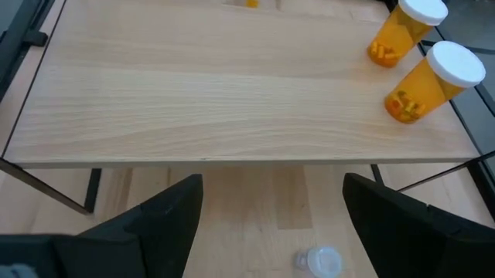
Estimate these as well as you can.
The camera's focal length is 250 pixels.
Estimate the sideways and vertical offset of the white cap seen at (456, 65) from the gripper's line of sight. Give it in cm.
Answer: right by 15.0 cm, up by 4.3 cm
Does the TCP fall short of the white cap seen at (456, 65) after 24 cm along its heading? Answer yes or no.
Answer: no
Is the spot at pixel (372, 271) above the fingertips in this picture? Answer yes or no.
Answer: no
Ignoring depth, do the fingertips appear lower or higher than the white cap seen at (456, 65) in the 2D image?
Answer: lower
